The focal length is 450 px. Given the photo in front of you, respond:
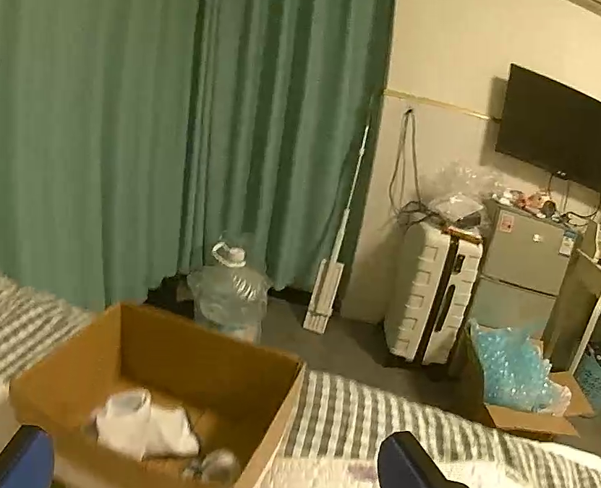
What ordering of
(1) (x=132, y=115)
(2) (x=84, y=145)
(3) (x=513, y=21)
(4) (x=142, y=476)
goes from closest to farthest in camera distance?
(4) (x=142, y=476) → (2) (x=84, y=145) → (1) (x=132, y=115) → (3) (x=513, y=21)

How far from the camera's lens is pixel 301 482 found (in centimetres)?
40.3

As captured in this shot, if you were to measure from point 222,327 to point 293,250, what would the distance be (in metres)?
0.759

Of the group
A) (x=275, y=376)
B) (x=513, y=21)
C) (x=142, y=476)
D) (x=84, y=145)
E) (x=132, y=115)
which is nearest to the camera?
(x=142, y=476)

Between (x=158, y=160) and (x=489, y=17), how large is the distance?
1695 mm

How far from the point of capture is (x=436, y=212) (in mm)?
1799

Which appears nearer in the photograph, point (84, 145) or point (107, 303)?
point (84, 145)

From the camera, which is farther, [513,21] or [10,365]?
[513,21]

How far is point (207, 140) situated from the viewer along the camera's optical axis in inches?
83.79

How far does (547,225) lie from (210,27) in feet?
5.683

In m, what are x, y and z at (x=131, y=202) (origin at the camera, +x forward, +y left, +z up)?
(1.714, 0.671, 0.179)

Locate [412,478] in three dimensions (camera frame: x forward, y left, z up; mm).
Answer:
(87, -27, -50)

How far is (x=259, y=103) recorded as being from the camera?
2119 millimetres

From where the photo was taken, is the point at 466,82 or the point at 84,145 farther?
the point at 466,82

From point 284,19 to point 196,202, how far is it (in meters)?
1.029

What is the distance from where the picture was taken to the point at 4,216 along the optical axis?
102.5 cm

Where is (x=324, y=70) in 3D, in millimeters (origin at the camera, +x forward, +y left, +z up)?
(2049, -140, 837)

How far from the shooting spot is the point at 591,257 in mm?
1798

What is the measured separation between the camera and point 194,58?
1998mm

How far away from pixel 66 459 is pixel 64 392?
0.329ft

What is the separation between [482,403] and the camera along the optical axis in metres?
1.416

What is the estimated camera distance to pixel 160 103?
5.809 feet

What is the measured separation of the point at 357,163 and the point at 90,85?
127.7 cm
